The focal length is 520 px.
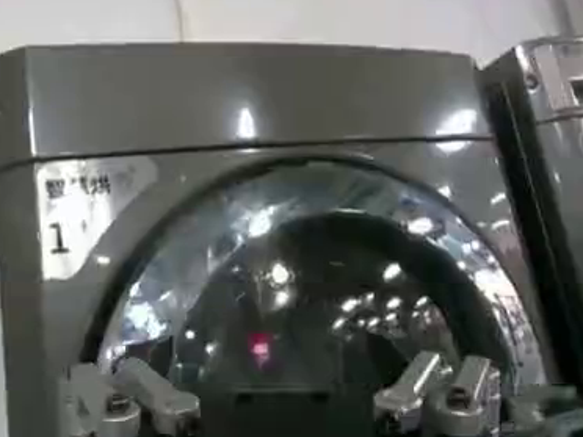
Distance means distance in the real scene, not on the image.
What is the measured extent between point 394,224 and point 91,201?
0.351 meters

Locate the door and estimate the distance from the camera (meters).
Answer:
(314, 310), 0.626 meters

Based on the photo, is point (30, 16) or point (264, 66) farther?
point (30, 16)

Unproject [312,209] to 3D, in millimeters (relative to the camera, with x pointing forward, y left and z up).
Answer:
(609, -24, 11)

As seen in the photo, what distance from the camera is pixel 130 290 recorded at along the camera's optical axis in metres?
0.521

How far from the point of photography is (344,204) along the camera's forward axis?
62.3 cm

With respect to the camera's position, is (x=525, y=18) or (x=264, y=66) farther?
(x=525, y=18)

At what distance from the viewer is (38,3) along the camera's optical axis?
139.5 centimetres

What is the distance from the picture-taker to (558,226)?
781mm

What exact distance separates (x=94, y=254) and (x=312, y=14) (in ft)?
4.800

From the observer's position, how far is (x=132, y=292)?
52.1cm

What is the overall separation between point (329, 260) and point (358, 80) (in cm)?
23.4

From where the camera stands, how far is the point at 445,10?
200.1 centimetres

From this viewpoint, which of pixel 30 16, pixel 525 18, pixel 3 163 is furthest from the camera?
pixel 525 18

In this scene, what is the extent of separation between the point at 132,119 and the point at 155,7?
114.0 cm

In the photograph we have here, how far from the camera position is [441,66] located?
74.3 cm

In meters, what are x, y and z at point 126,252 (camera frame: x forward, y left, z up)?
(0.524, 0.171, -0.036)

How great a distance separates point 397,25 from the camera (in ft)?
6.183
